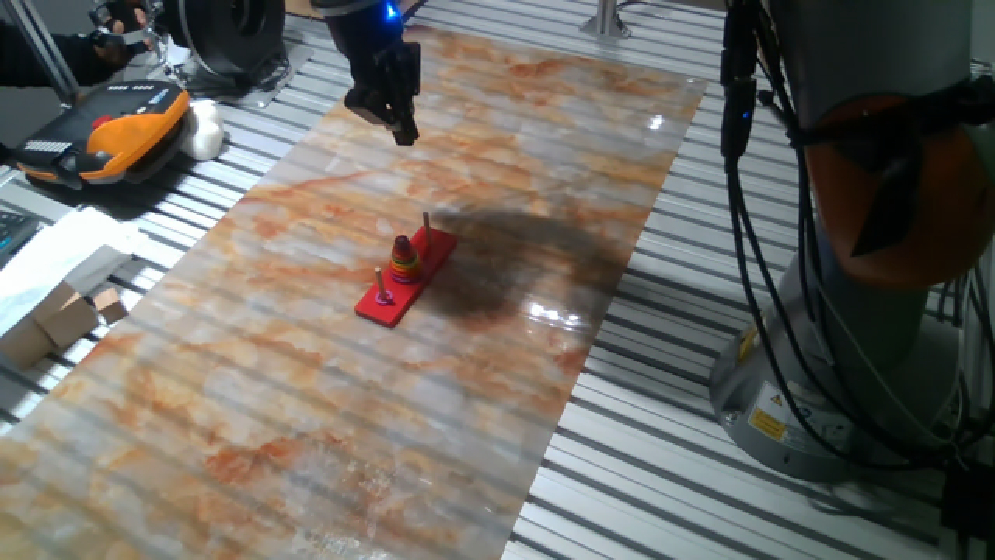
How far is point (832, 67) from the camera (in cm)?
48.1
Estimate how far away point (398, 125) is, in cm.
81.3
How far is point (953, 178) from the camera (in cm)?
46.7
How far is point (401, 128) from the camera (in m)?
0.82
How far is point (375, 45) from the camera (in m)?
0.73
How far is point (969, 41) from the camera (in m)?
0.45
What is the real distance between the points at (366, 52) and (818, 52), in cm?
43.7
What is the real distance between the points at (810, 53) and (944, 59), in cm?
7.9
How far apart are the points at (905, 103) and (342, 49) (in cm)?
52.1
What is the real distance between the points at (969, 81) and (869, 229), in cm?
10.9
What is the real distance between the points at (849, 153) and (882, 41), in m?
0.07
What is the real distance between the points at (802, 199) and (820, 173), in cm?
3.9
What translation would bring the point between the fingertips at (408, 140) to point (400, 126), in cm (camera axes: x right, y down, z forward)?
-0.5, -1.0, -3.0
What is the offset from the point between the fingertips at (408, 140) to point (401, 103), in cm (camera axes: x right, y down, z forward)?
-0.4, -3.8, -2.5
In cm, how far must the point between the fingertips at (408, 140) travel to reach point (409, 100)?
5.1
